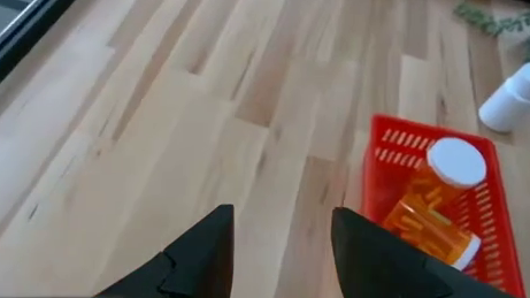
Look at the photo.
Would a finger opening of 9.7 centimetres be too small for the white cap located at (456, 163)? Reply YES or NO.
NO
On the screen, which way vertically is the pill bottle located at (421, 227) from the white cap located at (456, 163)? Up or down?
down
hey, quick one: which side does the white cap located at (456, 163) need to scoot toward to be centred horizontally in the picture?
left
